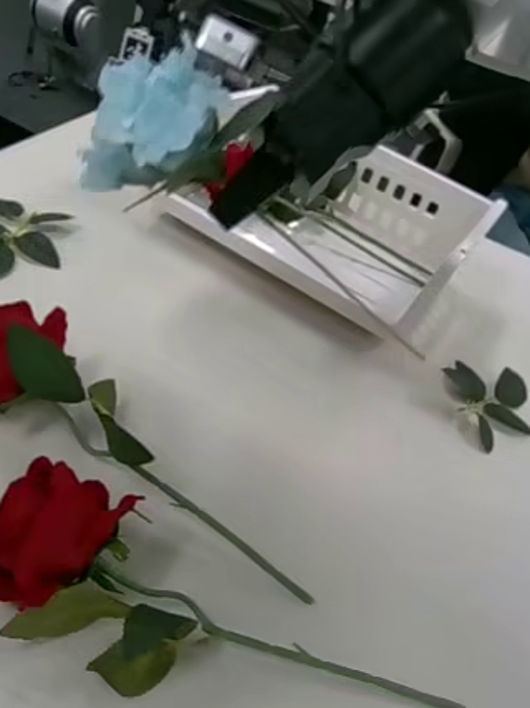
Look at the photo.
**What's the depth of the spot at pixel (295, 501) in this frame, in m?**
0.498 meters

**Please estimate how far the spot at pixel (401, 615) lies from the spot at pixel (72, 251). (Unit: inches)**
18.4 inches

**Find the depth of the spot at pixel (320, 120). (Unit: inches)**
16.4 inches

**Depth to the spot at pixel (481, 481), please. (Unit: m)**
0.578 meters

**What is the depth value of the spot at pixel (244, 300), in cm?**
68.8 centimeters

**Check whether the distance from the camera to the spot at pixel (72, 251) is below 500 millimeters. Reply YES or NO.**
NO

